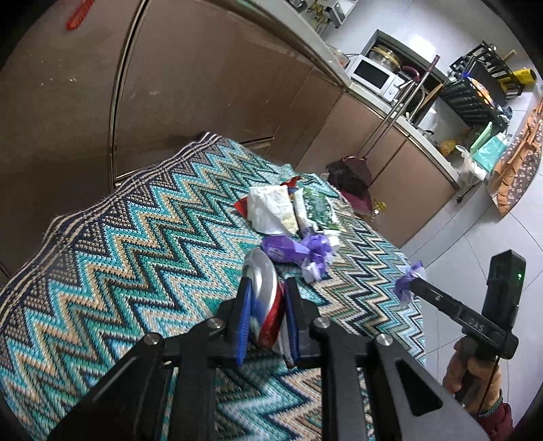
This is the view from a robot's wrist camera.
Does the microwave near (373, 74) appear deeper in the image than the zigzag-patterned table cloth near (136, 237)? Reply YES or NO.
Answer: YES
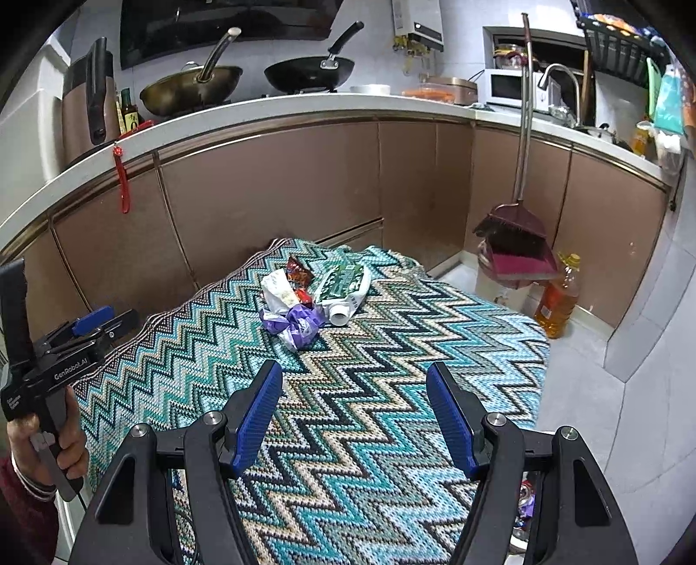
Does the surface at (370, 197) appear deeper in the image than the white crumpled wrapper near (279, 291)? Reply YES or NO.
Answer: YES
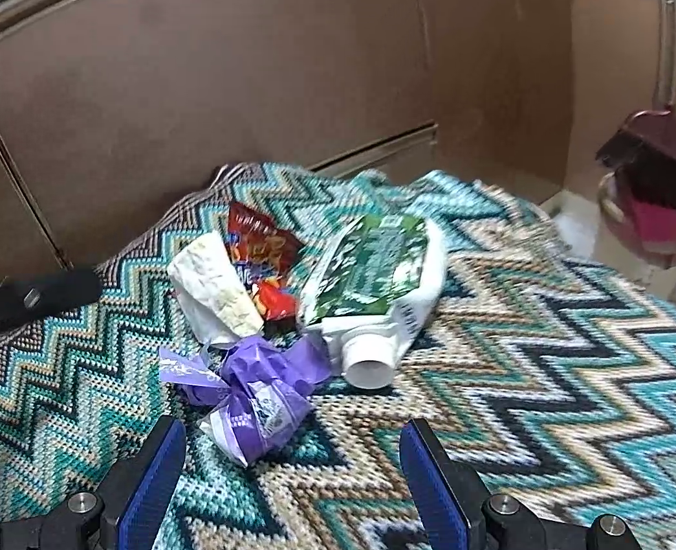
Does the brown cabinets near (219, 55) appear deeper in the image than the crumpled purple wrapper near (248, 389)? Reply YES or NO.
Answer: YES
